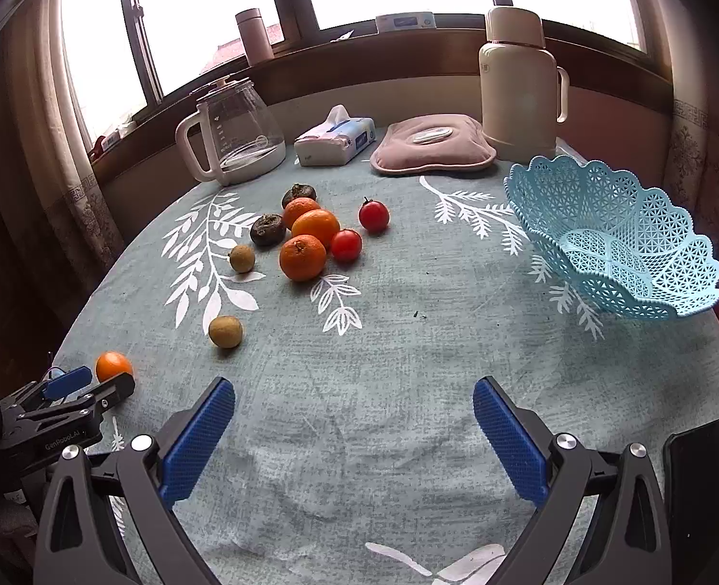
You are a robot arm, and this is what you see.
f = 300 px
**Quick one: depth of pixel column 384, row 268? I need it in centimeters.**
23.9cm

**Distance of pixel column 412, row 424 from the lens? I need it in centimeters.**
14.2cm

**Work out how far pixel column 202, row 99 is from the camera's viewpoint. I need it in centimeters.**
38.2cm

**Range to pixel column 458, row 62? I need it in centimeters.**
46.3cm

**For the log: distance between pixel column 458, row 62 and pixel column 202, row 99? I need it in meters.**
0.517m

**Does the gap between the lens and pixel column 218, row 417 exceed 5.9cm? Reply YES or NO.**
YES

